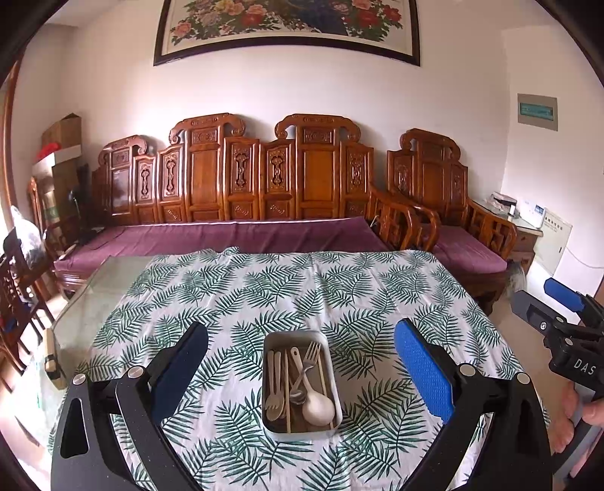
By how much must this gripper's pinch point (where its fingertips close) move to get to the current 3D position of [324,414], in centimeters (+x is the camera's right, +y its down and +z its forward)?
(3.6, 22.0, 18.2)

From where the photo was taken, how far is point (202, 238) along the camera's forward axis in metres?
1.135

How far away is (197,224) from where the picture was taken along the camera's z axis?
1.289 m

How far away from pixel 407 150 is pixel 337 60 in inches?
29.45

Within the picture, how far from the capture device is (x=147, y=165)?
122.7 cm

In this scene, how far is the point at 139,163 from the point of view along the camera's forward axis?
1.213 metres

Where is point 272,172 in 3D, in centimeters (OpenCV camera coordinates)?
(-17.3, -50.4, 130.8)

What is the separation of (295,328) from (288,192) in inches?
39.22

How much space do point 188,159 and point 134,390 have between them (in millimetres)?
1503

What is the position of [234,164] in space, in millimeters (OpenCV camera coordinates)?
(-402, -553, 1279)

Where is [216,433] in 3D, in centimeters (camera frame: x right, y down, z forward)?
(-14.3, 29.3, 28.5)

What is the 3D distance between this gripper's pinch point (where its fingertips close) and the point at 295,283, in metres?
0.531

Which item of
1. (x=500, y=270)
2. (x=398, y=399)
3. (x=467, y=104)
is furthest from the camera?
(x=467, y=104)

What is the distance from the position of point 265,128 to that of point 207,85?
19.87 inches

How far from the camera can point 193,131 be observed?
118.0 cm

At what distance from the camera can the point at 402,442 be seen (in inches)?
10.61

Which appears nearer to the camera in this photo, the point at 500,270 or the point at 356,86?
the point at 500,270

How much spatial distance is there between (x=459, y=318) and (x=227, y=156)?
1390mm

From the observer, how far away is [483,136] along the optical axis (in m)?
1.242

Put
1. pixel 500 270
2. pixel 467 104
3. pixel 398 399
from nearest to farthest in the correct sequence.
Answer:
pixel 398 399, pixel 500 270, pixel 467 104

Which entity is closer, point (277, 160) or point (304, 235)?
point (304, 235)

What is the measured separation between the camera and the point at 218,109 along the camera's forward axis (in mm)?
1163

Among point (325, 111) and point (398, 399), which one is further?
point (325, 111)

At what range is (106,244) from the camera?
104.5cm

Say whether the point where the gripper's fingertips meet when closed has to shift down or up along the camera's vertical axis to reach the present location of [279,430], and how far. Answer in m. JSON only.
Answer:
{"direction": "down", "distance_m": 0.240}

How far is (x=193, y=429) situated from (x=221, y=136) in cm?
141.1

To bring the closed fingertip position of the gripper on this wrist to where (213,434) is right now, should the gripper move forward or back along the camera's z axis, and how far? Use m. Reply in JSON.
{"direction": "forward", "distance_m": 0.152}
